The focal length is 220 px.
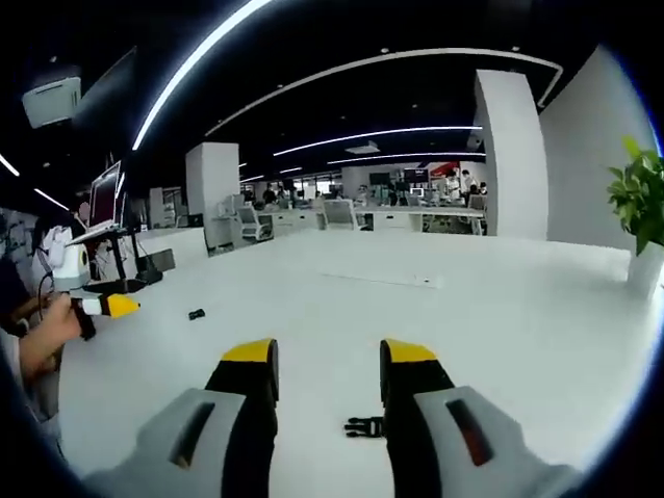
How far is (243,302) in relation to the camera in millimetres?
389

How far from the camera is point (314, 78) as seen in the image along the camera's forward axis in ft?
7.866

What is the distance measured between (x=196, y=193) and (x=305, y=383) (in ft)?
17.374

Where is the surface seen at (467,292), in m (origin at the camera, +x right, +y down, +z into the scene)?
(0.269, 0.087, 0.372)

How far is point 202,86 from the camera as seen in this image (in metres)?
2.148

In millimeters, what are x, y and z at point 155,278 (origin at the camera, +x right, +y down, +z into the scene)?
(-500, 83, 474)

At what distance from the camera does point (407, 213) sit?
2.354m

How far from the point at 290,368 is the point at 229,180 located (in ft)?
17.475

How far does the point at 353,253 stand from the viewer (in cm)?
72.1

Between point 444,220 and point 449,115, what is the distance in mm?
2174

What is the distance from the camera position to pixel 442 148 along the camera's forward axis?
435.4 centimetres

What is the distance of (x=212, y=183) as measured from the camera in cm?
430.3

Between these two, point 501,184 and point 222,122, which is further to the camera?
point 222,122

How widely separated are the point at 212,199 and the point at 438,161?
5260 mm

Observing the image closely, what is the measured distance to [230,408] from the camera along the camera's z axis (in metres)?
0.050

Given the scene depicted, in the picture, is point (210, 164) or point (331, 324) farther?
point (210, 164)

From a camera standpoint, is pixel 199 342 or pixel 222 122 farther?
pixel 222 122
